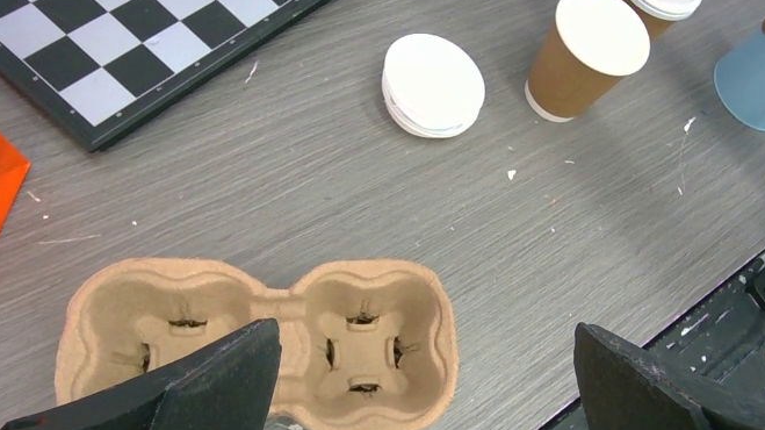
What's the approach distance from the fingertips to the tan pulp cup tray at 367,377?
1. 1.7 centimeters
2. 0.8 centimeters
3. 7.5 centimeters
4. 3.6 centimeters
3.
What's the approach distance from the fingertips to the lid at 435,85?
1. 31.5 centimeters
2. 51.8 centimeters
1.
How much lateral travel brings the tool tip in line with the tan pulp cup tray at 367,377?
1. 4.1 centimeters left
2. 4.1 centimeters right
1.
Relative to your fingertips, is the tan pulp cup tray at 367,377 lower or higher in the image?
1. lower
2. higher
1.
